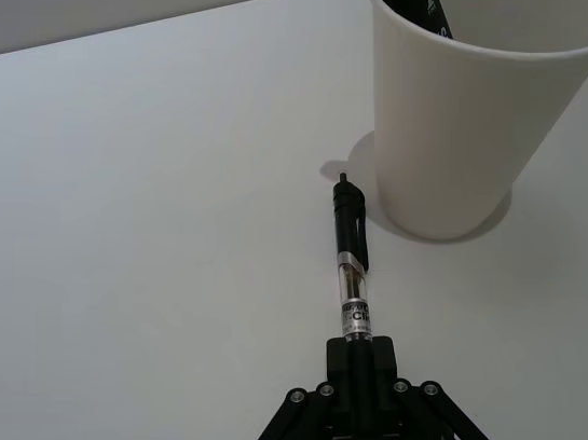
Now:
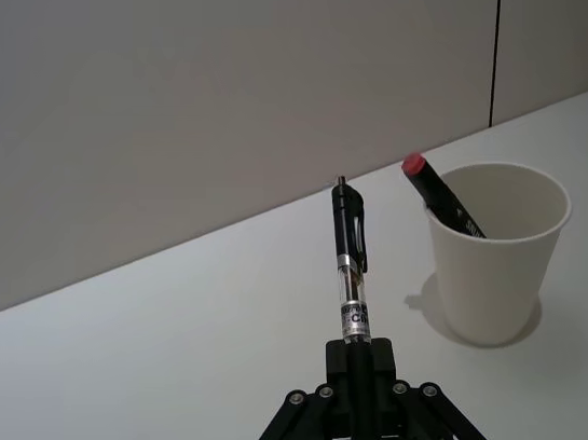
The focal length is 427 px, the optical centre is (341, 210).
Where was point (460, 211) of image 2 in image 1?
[432, 3]
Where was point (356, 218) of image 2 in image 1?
moved
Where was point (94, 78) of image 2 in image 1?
out of view
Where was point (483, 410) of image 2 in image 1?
[422, 333]
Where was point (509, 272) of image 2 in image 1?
[505, 122]
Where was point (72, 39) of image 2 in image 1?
out of view
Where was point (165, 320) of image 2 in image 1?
out of view
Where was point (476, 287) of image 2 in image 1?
[440, 147]
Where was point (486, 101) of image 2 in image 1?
out of view
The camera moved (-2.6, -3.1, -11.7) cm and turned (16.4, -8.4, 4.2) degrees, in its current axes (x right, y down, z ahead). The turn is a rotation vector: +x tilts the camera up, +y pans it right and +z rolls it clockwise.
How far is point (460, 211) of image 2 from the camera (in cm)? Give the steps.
Same point in image 1: (432, 3)
Lens distortion: small
With the camera's turn undone = (432, 3) rotated by (-16.4, 8.4, -4.2) degrees = (478, 126)
Shift in y = 126 − 211 = -85 px
Pixels from centre = 126 − 210 = -84 px
Depth = (focal length × move down − pixels from centre × move ahead) ÷ shift = (427 × (-3.1) − (-84) × (-11.7)) ÷ (-85) = (-1323.7 − 982.8) ÷ (-85) = -2306.5 ÷ (-85) = 27.1 cm
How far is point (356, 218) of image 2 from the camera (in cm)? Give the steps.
Same point in image 1: it moved, so can't triangulate
Depth ≈ 20.2 cm
